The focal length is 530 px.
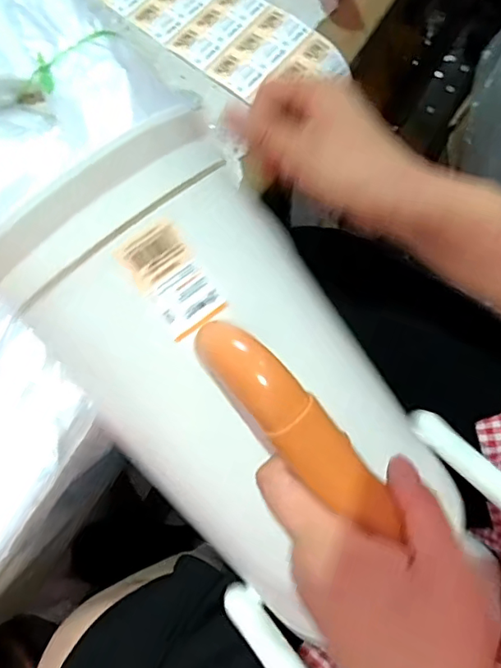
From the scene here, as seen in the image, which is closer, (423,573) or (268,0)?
(423,573)

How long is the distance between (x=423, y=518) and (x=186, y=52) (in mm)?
482

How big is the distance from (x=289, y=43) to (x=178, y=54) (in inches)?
4.39

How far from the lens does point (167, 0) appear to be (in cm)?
54.2

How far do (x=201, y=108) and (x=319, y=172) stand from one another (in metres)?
0.24

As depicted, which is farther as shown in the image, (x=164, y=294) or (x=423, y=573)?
(x=164, y=294)

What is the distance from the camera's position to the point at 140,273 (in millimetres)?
261

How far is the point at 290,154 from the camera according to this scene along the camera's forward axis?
0.32 metres

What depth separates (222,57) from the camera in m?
0.51

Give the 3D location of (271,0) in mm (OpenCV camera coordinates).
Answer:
(23, -350, 538)

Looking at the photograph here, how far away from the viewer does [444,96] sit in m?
1.28

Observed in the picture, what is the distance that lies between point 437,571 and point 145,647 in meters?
0.26

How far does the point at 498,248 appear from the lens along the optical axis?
318mm

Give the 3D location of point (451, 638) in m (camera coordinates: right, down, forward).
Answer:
(0.082, 0.123, 0.217)

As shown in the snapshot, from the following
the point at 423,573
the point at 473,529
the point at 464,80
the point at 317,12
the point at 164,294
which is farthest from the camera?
the point at 464,80

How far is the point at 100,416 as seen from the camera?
12.57 inches

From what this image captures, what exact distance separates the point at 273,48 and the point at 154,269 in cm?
35.1

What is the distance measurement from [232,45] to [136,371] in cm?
36.9

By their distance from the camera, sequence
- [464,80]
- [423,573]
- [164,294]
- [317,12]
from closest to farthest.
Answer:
[423,573] → [164,294] → [317,12] → [464,80]

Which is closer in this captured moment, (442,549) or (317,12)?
(442,549)

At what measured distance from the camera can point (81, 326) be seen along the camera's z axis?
301mm

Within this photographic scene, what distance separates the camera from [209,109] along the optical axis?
49.6cm

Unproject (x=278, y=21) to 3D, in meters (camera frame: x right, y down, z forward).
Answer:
(0.029, -0.311, 0.510)
